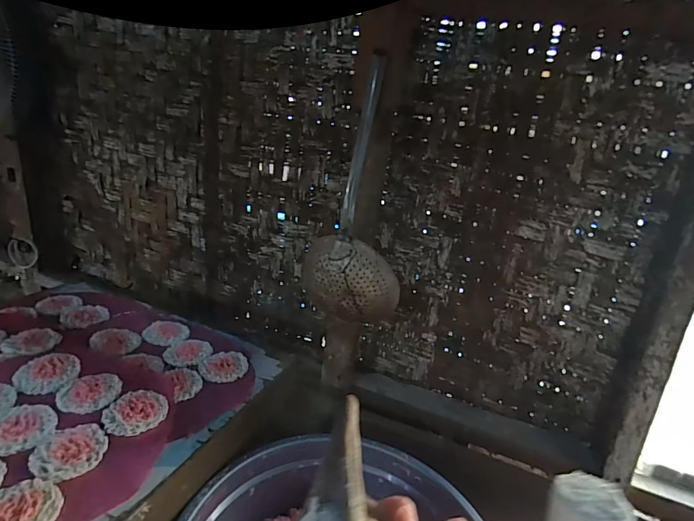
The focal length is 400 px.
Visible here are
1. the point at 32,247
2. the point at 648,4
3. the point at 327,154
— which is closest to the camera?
the point at 648,4

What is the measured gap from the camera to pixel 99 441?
0.509m

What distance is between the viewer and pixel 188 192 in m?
0.985

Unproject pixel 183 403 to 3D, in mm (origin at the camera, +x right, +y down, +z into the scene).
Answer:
(-244, 213, 597)

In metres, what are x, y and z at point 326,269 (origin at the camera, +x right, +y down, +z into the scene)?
(-0.036, 0.016, 0.682)

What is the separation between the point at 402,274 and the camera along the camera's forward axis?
2.826 feet

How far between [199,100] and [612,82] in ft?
2.663

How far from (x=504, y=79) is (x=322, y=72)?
0.341 meters

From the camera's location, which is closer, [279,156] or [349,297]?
[349,297]

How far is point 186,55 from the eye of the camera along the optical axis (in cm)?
89.3

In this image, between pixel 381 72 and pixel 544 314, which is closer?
pixel 381 72

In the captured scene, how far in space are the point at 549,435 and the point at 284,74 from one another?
0.888m

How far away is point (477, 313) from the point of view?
2.703ft

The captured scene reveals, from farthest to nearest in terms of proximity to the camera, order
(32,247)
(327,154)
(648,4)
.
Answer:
(32,247), (327,154), (648,4)

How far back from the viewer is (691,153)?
60.7 cm

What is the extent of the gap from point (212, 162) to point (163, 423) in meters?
0.591

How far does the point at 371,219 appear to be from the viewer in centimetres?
72.2

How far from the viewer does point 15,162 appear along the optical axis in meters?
1.056

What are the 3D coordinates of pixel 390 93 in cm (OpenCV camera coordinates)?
(7.1, -27.4, 65.9)

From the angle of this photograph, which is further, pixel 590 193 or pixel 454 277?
pixel 454 277

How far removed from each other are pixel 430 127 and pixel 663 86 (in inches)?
14.28

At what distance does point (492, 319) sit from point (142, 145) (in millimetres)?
915

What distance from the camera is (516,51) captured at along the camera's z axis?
2.277ft
